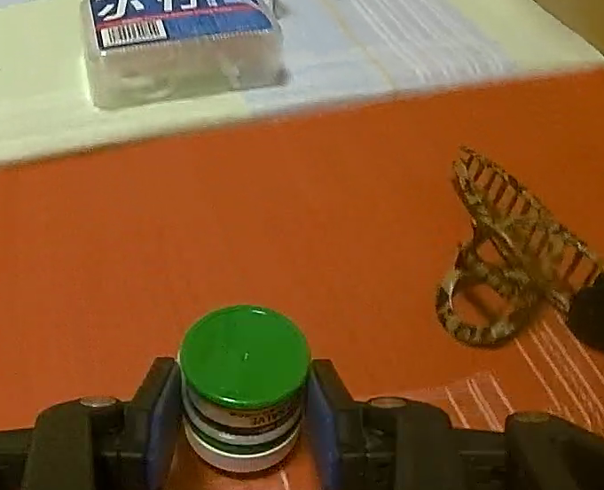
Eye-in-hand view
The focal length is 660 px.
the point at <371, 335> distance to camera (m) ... 0.206
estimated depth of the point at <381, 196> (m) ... 0.250
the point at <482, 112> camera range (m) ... 0.294
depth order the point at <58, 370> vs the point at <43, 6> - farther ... point at <43, 6>
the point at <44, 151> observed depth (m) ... 0.248
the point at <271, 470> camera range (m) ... 0.172
